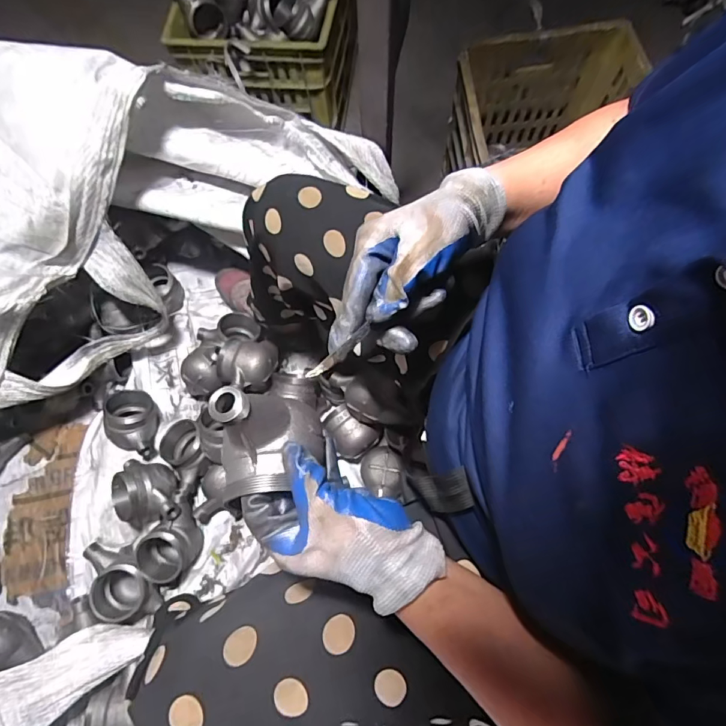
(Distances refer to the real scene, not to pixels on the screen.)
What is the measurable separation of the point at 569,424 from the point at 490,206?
18.8 cm

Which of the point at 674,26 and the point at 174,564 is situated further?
the point at 674,26

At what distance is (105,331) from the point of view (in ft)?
2.74

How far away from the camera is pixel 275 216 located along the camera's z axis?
1.538 ft

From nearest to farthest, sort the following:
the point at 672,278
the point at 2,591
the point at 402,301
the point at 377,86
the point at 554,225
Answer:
the point at 672,278, the point at 554,225, the point at 402,301, the point at 377,86, the point at 2,591

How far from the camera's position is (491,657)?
10.76 inches

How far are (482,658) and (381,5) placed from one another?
71.8 cm

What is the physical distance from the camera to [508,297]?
0.944ft

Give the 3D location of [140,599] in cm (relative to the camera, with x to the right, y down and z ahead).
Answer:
(-35.7, 37.9, 71.6)

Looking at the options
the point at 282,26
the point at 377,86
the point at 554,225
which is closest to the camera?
the point at 554,225

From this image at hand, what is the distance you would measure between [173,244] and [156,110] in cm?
30.5

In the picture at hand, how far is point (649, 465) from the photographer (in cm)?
18.9

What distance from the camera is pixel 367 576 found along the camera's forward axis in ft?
0.93

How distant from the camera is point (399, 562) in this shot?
0.29 m

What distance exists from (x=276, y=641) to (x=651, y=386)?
31.6 centimetres

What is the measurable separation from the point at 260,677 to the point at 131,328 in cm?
71.1

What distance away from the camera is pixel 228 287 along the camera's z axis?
86.3 centimetres

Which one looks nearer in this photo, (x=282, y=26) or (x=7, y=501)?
(x=7, y=501)

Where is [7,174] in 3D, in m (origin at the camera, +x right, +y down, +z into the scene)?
(-0.497, -0.263, 0.622)

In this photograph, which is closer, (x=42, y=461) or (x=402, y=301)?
(x=402, y=301)

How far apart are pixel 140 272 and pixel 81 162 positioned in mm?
177

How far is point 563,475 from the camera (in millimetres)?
221

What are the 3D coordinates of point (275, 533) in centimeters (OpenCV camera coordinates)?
(-6.1, 11.9, 31.0)
